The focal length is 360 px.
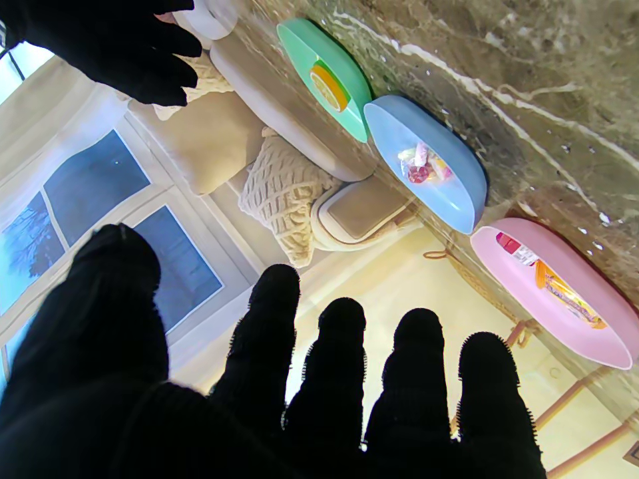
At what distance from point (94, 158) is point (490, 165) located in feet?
2.494

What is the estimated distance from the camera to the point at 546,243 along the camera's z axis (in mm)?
247

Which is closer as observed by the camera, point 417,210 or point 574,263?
point 574,263

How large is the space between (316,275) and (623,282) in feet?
1.392

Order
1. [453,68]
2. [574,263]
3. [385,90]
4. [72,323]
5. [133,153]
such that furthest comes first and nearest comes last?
1. [133,153]
2. [385,90]
3. [574,263]
4. [453,68]
5. [72,323]

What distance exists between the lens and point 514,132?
8.04 inches

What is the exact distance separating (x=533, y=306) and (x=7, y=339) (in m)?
0.833

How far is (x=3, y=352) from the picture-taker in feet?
2.043

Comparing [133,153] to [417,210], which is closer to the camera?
[417,210]

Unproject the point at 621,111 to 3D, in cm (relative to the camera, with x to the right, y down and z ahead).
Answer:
(11.2, -4.8, 14.2)

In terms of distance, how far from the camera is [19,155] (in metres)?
0.756

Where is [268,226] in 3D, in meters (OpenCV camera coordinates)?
(-0.089, -0.023, 0.630)

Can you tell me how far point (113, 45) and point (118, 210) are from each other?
0.527 metres

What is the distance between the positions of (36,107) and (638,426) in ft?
3.786

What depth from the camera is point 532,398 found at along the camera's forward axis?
531 mm

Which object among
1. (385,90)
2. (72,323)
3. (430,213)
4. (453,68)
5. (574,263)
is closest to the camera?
(72,323)

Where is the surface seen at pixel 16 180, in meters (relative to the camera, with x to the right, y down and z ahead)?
(-0.662, -0.129, 0.750)

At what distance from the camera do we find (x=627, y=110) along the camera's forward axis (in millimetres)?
139

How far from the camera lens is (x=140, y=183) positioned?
0.690m

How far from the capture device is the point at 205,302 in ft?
1.965

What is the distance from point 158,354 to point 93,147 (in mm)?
837

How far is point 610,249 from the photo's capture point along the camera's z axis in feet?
0.697

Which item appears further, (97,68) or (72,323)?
(97,68)
